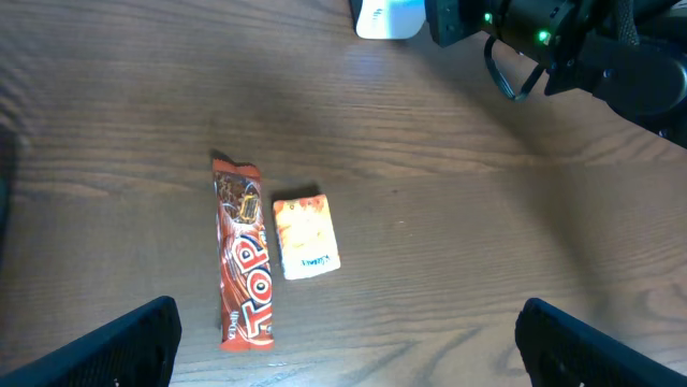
Question: camera frame is x right, y forward, z up. where is the red candy bar, in cm?
Answer: (-9.6, 32.1, -6.3)

Question: Find the small orange packet in the camera frame (x right, y forward, z up) and report its coordinates in cm.
Answer: (-3.9, 33.3, -4.1)

